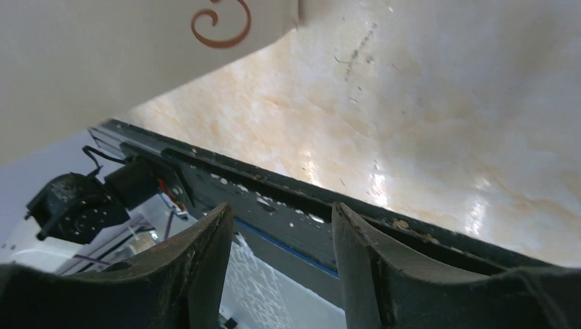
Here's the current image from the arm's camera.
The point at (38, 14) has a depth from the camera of 7 cm.
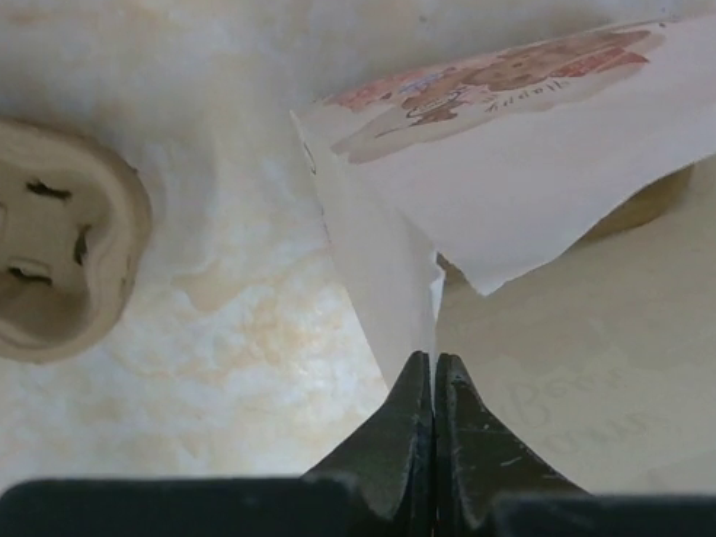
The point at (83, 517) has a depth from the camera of 3 cm.
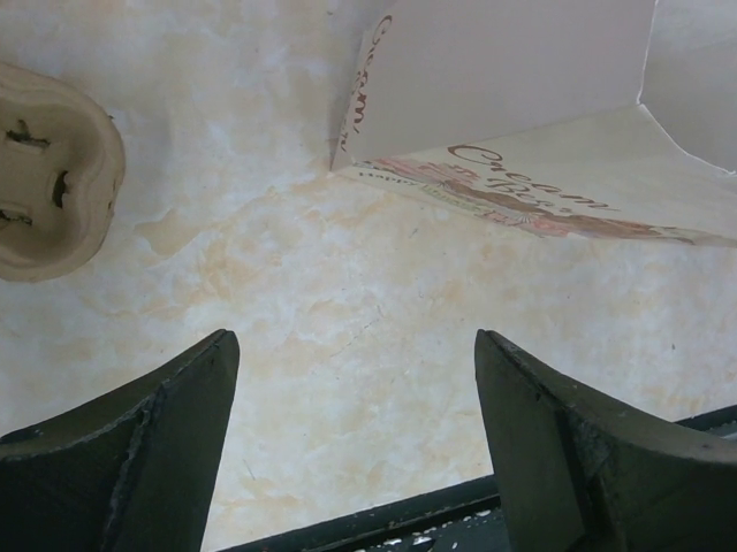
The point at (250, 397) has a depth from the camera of 37 cm.
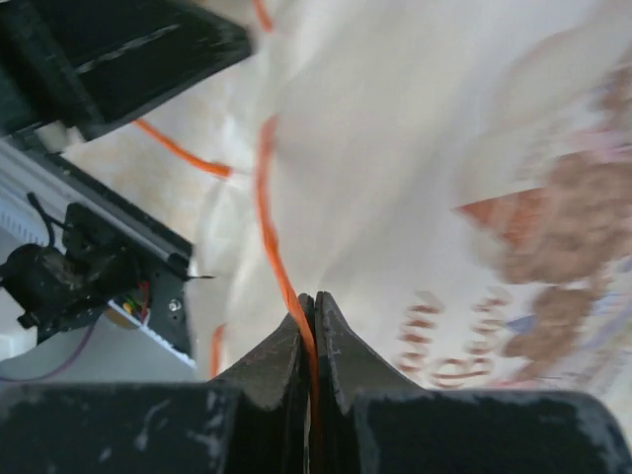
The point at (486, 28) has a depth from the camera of 29 cm.
